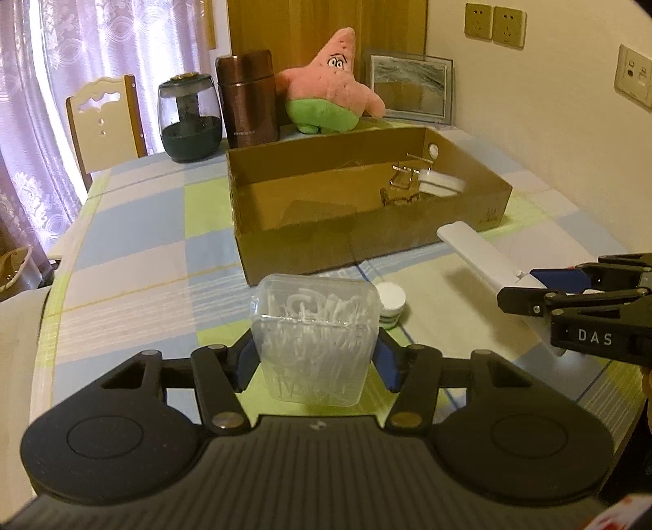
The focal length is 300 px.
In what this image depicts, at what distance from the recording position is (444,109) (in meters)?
0.615

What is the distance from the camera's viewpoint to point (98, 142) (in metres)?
0.935

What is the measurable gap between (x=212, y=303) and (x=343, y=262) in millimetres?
138

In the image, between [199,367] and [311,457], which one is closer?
[311,457]

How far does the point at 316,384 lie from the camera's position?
0.137 metres

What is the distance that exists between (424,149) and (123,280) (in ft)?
1.638

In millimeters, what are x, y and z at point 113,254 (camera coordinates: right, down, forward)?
(-266, -7, 334)

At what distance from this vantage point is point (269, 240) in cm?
26.6

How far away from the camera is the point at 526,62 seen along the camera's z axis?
15.59 inches

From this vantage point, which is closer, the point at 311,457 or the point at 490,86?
the point at 311,457

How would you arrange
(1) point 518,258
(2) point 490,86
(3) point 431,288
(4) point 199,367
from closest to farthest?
(4) point 199,367
(3) point 431,288
(1) point 518,258
(2) point 490,86

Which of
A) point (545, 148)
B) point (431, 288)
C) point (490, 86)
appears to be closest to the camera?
point (431, 288)

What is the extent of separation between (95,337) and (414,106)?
74.0 centimetres

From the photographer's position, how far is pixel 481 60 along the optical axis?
49.6 cm

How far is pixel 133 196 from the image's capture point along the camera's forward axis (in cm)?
43.9

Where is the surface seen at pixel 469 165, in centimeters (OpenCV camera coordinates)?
(21.9, -13.5, 38.7)

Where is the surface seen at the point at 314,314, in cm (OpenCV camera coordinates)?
(-0.1, 2.2, 12.3)

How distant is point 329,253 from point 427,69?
0.575 metres

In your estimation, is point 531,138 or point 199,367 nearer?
point 199,367

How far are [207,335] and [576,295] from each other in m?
0.282

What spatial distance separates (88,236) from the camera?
1.191 ft

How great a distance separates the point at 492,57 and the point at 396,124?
28.8 cm

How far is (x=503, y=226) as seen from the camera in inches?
14.29
